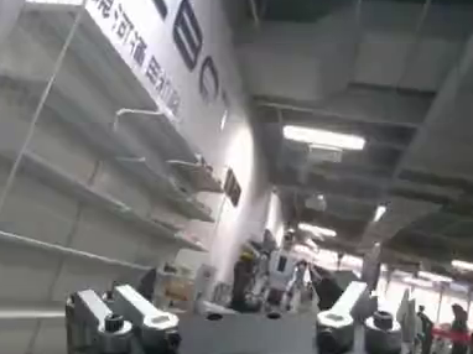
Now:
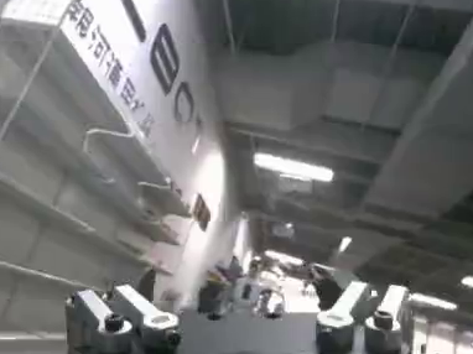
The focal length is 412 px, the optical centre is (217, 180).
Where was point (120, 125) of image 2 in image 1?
[148, 104]
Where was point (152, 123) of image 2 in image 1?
[179, 100]
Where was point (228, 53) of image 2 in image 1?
[252, 24]
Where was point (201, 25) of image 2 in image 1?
out of view
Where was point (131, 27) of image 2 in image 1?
[152, 4]
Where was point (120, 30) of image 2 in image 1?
[141, 7]
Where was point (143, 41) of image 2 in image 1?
[164, 17]
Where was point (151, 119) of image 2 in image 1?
[177, 96]
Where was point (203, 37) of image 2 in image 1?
[225, 9]
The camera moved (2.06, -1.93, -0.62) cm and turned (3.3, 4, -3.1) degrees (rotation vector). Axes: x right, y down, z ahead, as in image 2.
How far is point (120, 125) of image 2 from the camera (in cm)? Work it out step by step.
Same point in image 1: (148, 104)
Lens distortion: small
With the camera's turn undone = (148, 104) rotated by (-3.3, -4, 3.1) degrees = (122, 123)
Parallax in x = 122 - 120 = 2 px, too small to triangulate
Depth ≈ 268.2 cm
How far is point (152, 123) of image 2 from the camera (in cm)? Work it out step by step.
Same point in image 1: (179, 100)
Lens distortion: small
With the camera's turn undone = (179, 100) rotated by (-3.3, -4, 3.1) degrees = (154, 121)
Parallax in x = 154 - 152 = 2 px, too small to triangulate
Depth ≈ 417.5 cm
